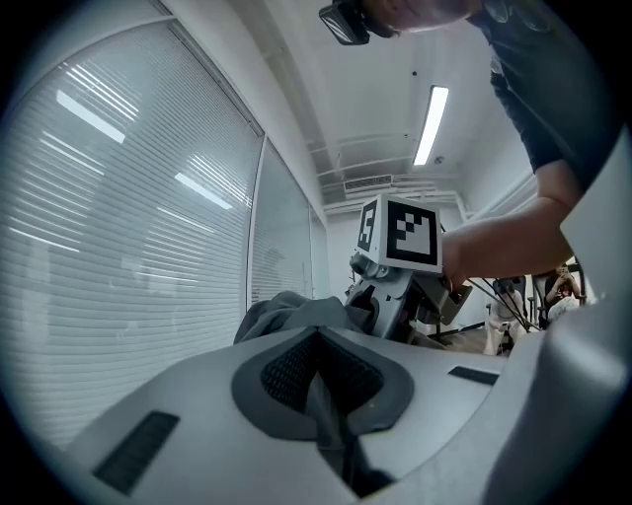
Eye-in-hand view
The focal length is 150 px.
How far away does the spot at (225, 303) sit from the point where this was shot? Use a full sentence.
Relative to the camera, the spot at (225, 303) sits at a depth of 59.2 centimeters.
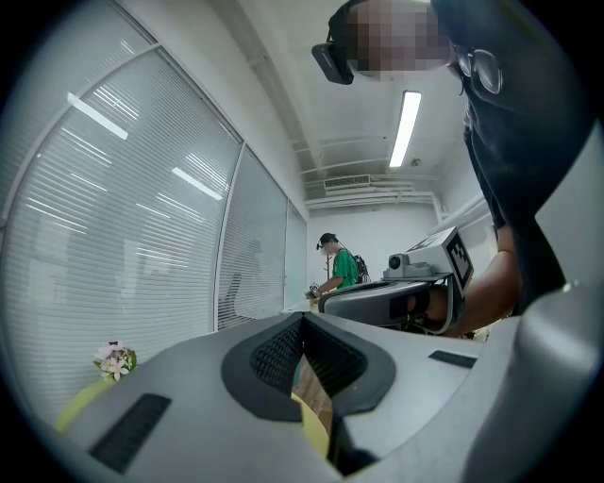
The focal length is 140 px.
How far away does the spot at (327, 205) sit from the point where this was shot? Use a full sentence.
Relative to the camera, the spot at (327, 205) sits at a depth of 293.6 centimeters.
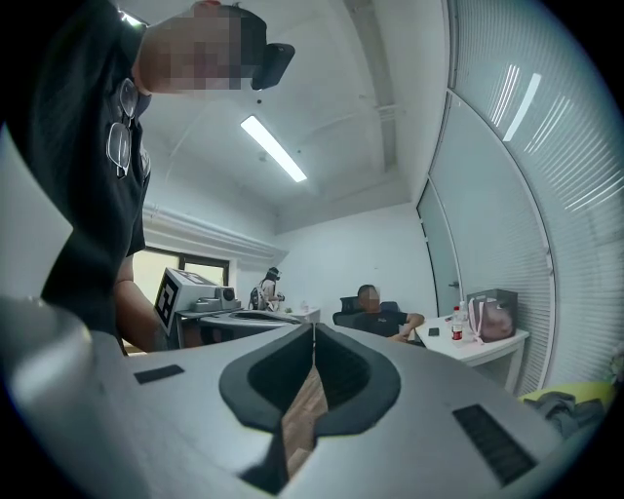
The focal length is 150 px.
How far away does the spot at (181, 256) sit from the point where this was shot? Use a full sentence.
Relative to the camera, the spot at (181, 256) sits at a depth of 189.6 centimeters.
